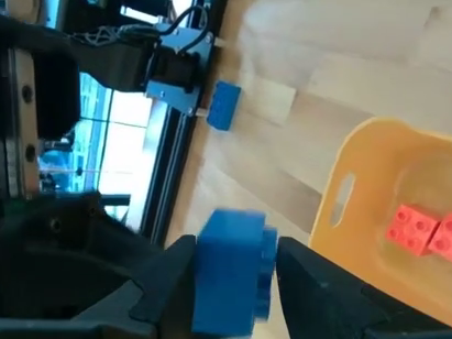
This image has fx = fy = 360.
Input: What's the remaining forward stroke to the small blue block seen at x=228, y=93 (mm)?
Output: 425
